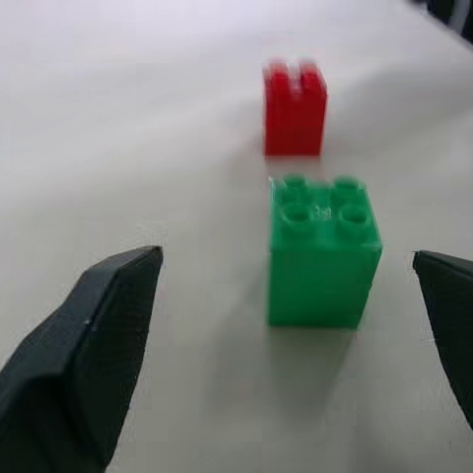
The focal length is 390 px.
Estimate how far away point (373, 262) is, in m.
0.110
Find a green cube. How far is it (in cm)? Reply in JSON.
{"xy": [323, 247], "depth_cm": 10.8}
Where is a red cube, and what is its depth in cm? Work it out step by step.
Location: (294, 108)
Edge pixels: (265, 109), (325, 109)
Span in pixels = 325 - 265 = 60 px
True span ~ 3.1 cm
Distance = focal length * true span / span in pixels = 390 * 3.1 / 60 = 20.1 cm
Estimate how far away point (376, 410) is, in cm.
10.7
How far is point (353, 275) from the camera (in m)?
0.114
